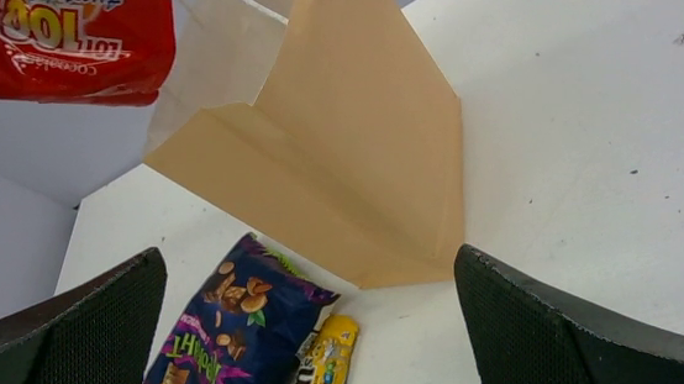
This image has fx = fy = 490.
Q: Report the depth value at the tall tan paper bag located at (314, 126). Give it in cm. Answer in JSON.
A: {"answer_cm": 28.7}
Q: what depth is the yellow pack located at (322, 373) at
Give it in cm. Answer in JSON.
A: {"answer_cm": 45.2}
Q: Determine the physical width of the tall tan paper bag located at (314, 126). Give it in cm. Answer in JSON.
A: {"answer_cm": 28.3}
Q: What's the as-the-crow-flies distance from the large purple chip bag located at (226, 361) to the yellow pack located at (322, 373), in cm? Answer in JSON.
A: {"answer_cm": 9.2}
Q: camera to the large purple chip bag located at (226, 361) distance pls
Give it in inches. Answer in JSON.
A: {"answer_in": 18.1}
